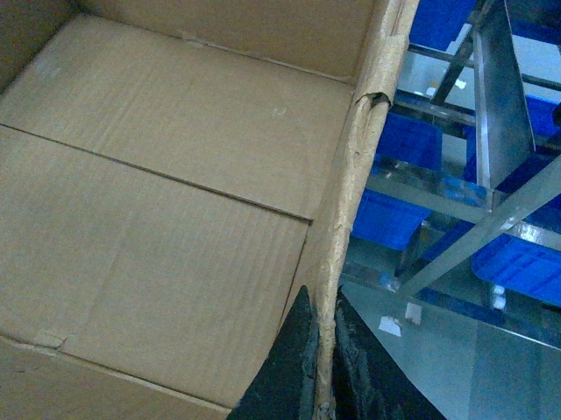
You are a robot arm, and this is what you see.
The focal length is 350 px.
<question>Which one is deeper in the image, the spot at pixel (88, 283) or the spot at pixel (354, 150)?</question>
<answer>The spot at pixel (88, 283), I'd say.</answer>
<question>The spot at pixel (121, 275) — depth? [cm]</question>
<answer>25.2 centimetres.</answer>
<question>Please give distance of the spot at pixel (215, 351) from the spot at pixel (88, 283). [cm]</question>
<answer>Close to 10.3 centimetres.</answer>
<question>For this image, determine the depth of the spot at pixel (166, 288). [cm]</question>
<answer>Looks like 25.0 centimetres.</answer>
